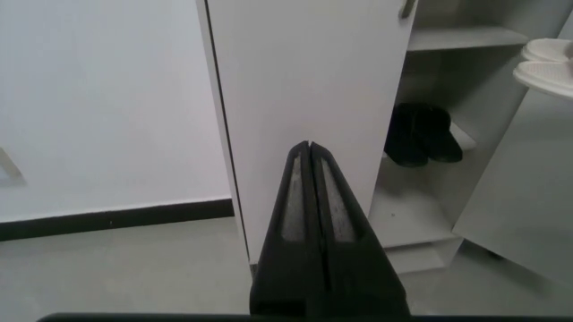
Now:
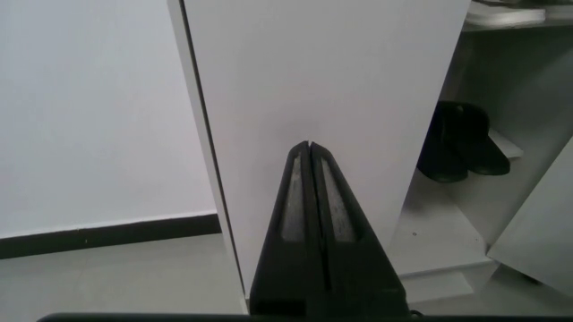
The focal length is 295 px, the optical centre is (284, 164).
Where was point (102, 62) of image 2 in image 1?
[135, 69]
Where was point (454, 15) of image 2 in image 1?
[402, 43]
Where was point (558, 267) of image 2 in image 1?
[504, 238]
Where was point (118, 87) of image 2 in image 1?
[147, 89]
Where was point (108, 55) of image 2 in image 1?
[140, 63]
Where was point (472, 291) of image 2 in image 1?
[443, 264]
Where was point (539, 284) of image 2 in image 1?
[501, 259]
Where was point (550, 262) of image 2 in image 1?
[498, 233]
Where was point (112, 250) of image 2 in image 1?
[133, 231]
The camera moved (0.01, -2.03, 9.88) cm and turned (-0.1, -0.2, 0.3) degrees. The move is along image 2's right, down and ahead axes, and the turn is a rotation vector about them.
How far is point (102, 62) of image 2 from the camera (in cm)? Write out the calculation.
Match in image 1: (135, 69)
Lens distortion: small
Corrected for the turn = (135, 69) rotated by (0.1, 0.2, -0.3) degrees = (136, 69)
Parallax in x = 136 - 102 = 34 px
Pixels from centre = 136 - 284 = -148 px
Depth = (focal length * move right - pixels from centre * move ahead) / parallax = (295 * 0.01 - (-148) * 9.88) / 34 = (2.95 - (-1462.24)) / 34 = 1465.19 / 34 = 43.1 cm
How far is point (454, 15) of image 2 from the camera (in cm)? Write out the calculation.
Match in image 1: (402, 43)
Lens distortion: small
Corrected for the turn = (402, 43) rotated by (0.1, 0.2, -0.3) degrees = (403, 42)
Parallax in x = 403 - 454 = -51 px
Pixels from centre = 403 - 284 = 119 px
Depth = (focal length * move right - pixels from centre * move ahead) / parallax = (295 * 0.01 - 119 * 9.88) / (-51) = (2.95 - 1175.72) / (-51) = -1172.77 / (-51) = 23.0 cm
